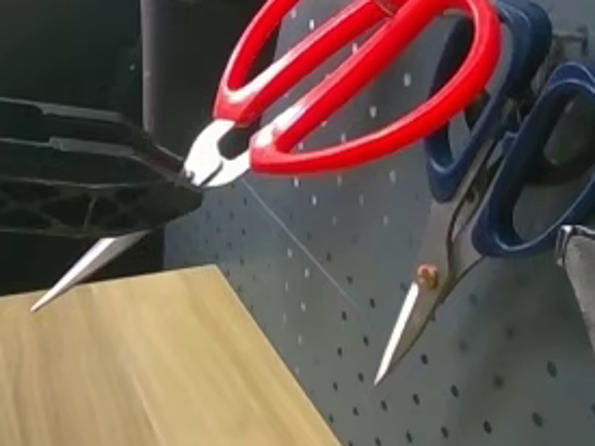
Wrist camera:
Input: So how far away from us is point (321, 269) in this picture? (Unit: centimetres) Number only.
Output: 47.9
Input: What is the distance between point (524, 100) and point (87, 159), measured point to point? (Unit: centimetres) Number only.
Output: 14.4
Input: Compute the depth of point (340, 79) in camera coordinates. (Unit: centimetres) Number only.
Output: 24.2
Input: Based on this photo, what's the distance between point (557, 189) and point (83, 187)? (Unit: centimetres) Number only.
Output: 15.4
